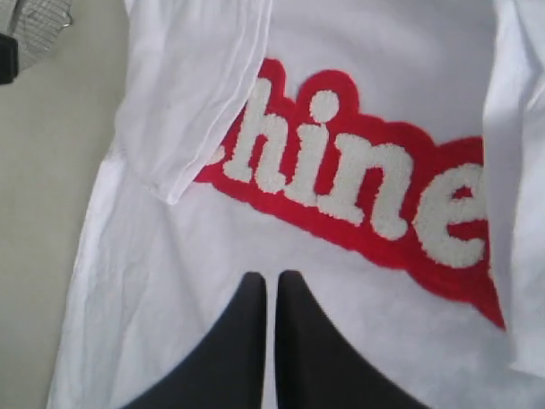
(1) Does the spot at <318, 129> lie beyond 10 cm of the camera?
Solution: yes
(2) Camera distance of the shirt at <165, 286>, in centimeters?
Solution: 30.4 cm
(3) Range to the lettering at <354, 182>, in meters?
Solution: 0.223 m
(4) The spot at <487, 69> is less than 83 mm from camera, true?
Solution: no
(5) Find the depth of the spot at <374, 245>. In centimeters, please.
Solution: 21.0 cm
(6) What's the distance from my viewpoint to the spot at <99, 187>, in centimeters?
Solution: 34.9 cm
